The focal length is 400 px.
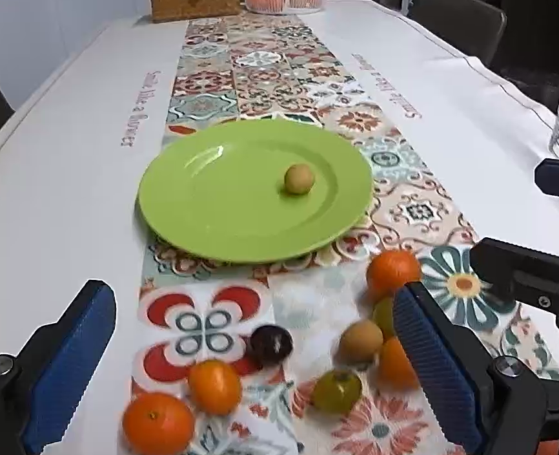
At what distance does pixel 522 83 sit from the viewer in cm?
192.8

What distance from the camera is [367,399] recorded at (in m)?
0.228

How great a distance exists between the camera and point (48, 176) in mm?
416

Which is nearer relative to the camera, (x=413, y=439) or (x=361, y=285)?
(x=413, y=439)

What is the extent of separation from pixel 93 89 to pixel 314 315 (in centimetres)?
57.1

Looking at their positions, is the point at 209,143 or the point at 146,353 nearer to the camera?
the point at 146,353

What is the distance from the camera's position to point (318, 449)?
205 mm

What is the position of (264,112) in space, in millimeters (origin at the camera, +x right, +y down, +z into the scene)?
(-19, -153, 512)

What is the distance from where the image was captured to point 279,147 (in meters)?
0.429

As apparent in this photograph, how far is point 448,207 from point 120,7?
78.09 inches

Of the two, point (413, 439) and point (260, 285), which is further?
point (260, 285)

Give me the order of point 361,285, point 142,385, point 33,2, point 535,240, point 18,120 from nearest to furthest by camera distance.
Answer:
point 142,385 < point 361,285 < point 535,240 < point 18,120 < point 33,2

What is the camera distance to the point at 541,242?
12.49 inches

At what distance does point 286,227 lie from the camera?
33.7 cm

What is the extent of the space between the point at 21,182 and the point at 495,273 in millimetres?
484

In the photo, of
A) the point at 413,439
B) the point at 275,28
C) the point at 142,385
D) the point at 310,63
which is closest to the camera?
the point at 413,439

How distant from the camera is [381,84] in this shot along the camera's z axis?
22.85 inches

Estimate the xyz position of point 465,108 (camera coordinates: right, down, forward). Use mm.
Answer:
(277, -166, 522)

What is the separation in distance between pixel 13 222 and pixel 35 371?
363mm

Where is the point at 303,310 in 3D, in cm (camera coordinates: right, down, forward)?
(1.8, 6.0, 28.1)

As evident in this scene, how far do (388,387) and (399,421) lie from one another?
0.99 inches

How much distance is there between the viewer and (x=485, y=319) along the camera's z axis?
26.3 cm

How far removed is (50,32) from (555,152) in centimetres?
199.2
